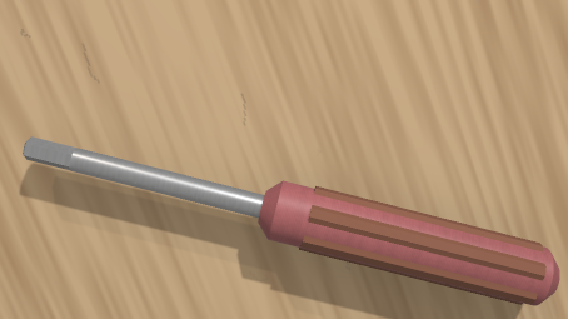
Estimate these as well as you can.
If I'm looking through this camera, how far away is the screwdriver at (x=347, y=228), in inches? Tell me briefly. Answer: 4.8 inches or so.
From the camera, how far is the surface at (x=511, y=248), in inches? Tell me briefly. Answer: Maybe 4.9 inches.
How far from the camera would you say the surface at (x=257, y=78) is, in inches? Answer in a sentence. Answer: Its depth is about 5.2 inches.
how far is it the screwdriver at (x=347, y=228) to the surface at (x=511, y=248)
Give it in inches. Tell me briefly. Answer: Around 1.4 inches, point to point.
